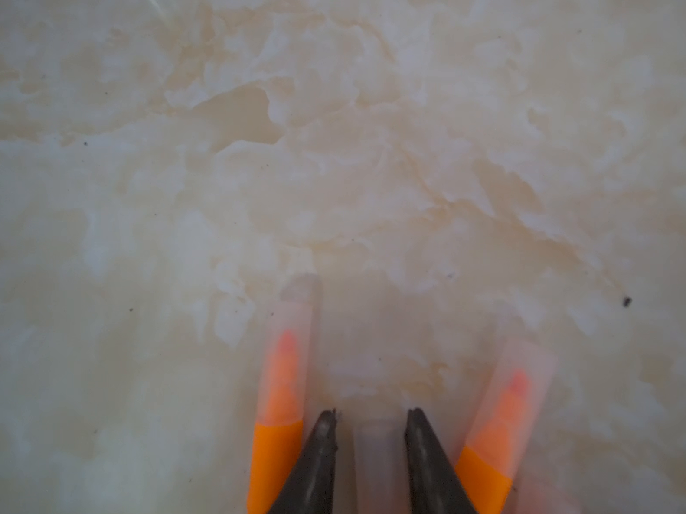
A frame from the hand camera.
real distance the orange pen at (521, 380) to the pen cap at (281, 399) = 3.1in.
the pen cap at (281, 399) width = 0.6in.
